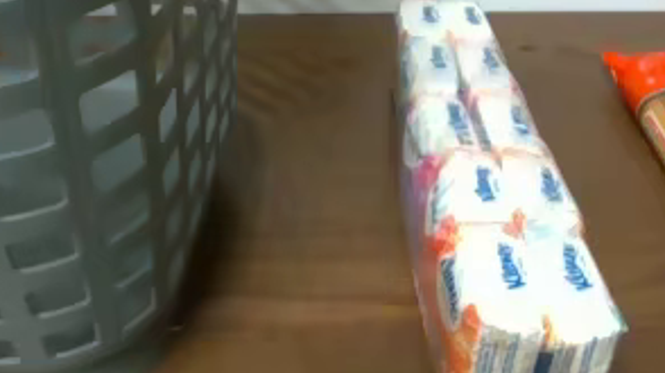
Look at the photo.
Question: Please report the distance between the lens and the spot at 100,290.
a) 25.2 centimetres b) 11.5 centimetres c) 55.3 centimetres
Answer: a

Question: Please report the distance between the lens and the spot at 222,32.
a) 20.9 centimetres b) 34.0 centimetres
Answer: b

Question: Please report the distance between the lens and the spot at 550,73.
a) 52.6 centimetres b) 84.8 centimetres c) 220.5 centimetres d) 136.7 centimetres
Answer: a

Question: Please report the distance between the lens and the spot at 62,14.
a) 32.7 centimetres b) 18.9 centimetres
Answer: b

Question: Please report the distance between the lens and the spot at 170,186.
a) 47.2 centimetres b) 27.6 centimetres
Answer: b

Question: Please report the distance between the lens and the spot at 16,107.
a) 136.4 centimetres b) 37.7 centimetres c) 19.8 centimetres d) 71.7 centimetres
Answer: c

